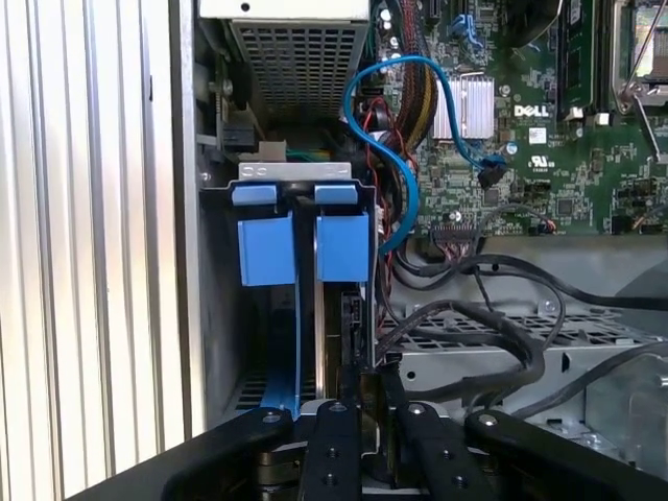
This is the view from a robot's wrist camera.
Pick the nearer of point (55, 208) and the disk @ (343, 252). -> That's the disk @ (343, 252).
The power supply @ (304, 63) is how far from the camera? Measure in centimetres. -> Around 18.7 cm.
Let me check the distance from the board @ (564, 157) to the disk @ (343, 252). Measure in centimetres. -> ~23.5 cm
The board @ (564, 157) — depth? Measure in centimetres. -> Roughly 30.9 cm from the viewpoint.
What distance is point (558, 450) from the camera at? Measure in centimetres. -> Its depth is about 8.7 cm.
Point (356, 243) is how far from the camera? Measure in centimetres. -> Its depth is about 16.5 cm.
How far away from the viewer does point (195, 68) sit? Measure in centimetres. -> That's 15.3 cm.
Which is nearer to the camera, would you say: point (286, 331) or point (527, 335)? -> It's point (527, 335).
